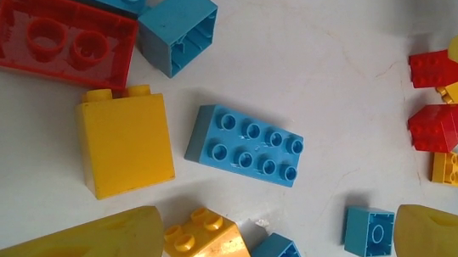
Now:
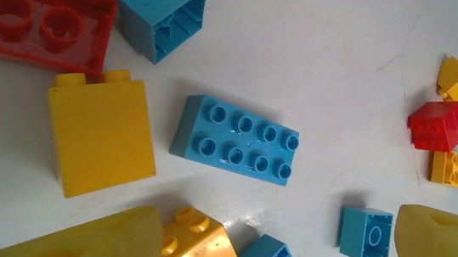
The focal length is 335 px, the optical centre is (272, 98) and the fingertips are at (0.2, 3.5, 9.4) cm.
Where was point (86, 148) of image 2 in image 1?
[114, 155]
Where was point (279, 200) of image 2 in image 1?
[287, 201]
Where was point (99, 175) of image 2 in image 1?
[126, 179]
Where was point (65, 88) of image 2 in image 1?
[95, 103]
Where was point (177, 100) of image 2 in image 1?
[191, 109]
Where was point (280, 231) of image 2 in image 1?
[288, 230]
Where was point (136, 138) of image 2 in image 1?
[157, 146]
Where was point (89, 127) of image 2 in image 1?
[116, 137]
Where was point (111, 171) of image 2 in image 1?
[136, 175]
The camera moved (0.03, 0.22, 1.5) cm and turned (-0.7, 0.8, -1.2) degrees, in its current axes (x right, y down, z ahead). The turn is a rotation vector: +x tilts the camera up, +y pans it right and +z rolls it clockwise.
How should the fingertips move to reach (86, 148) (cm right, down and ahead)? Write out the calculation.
Match in image 1: (114, 155)
Lens distortion: small
With the camera's turn undone = (114, 155) rotated by (0.7, -0.8, 1.2) degrees = (107, 148)
Disparity in x = 107 - 86 = 21 px
Pixels from centre = 107 - 272 = -165 px
Depth = (focal length × move right - pixels from centre × move ahead) / disparity = (335 × 0.03 - (-165) × 1.5) / 21 = (10.05 - (-247.5)) / 21 = 257.55 / 21 = 12.3 cm
Right of the camera = (x - centre x) × depth / focal length = (86 - 272) × 12.3 / 335 = -6.8 cm
Down from the camera = (y - centre y) × depth / focal length = (148 - 98) × 12.3 / 335 = 1.8 cm
From the fingertips = (right, down, depth) - fingertips = (-6.8, 1.8, 12.3) - (0.2, 3.5, 9.4) = (-7.0, -1.7, 2.9) cm
Between the fingers? no
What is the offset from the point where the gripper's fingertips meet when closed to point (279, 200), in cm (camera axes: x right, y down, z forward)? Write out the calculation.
Match in image 1: (287, 201)
Lens distortion: small
With the camera's turn undone = (287, 201) rotated by (0.7, -0.8, 1.2) degrees = (280, 197)
Disparity in y = 197 - 200 = -3 px, too small to triangulate
Estimated depth ≈ 20.7 cm
Right of the camera = (x - centre x) × depth / focal length = (279 - 272) × 20.7 / 335 = 0.4 cm
Down from the camera = (y - centre y) × depth / focal length = (200 - 98) × 20.7 / 335 = 6.3 cm
From the fingertips = (right, down, depth) - fingertips = (0.4, 6.3, 20.7) - (0.2, 3.5, 9.4) = (0.2, 2.8, 11.3) cm
Between the fingers? no
